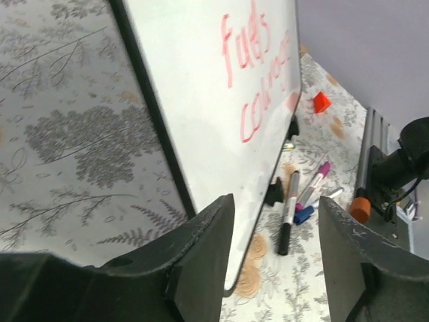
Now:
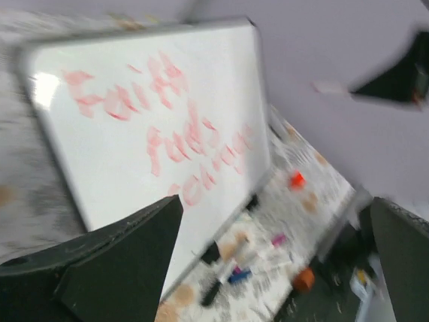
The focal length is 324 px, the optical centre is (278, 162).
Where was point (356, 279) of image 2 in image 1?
[396, 203]
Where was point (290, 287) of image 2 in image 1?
hidden
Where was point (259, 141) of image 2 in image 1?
[293, 50]
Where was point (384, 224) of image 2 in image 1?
on the gripper
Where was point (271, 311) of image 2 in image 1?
hidden
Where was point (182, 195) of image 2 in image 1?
[249, 116]
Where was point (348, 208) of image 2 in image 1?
[366, 131]
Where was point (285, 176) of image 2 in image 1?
[308, 98]
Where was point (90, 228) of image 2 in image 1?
[180, 166]
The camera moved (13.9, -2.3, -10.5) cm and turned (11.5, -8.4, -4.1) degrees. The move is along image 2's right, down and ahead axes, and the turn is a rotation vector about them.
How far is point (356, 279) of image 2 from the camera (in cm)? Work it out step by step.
Match in image 1: (396, 203)
Lens distortion: small
Corrected for the turn = (396, 203) rotated by (-11.5, 8.4, 4.1) degrees = (455, 289)
Shift in x = 455 - 356 = 99 px
Pixels from centre = 455 - 278 = 177 px
Depth = (focal length * move right - pixels from centre * move ahead) / shift = (324 * 13.9 - 177 * (-10.5)) / 99 = (4503.6 - (-1858.5)) / 99 = 6362.1 / 99 = 64.3 cm
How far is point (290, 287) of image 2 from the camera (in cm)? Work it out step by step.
Match in image 1: hidden, so can't triangulate
Estimated depth ≈ 53.2 cm
